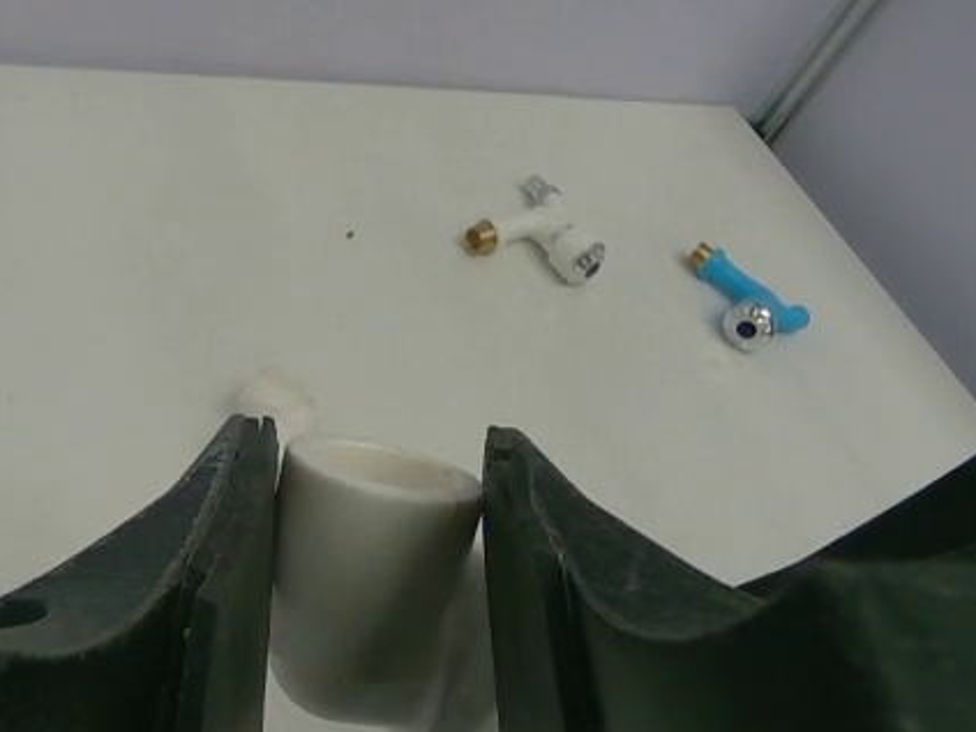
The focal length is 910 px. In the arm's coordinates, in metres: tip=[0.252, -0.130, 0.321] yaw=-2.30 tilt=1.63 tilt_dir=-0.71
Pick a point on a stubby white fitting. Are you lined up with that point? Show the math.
Stubby white fitting: pixel (379, 523)
Going straight down, the gripper lands at: (381, 451)
Offset right in the image ≈ -0.003 m
Offset up in the image ≈ -0.019 m
Image right, in the arm's axes = (cos(yaw), sin(yaw)) = (cos(-2.30), sin(-2.30)) = (-0.666, -0.746)
Image up, in the arm's axes = (-sin(yaw), cos(yaw)) = (0.746, -0.666)
Move = offset right × image right + offset up × image up = -0.003 × (-0.666, -0.746) + (-0.019) × (0.746, -0.666) = (-0.012, 0.015) m
Goal = tip + move = (0.252, -0.130) + (-0.012, 0.015) = (0.240, -0.115) m
Distance to move = √((-0.012)² + 0.015²) = 0.019 m
Lined up (within 0.02 m)? 0.019 < 0.02, so yes
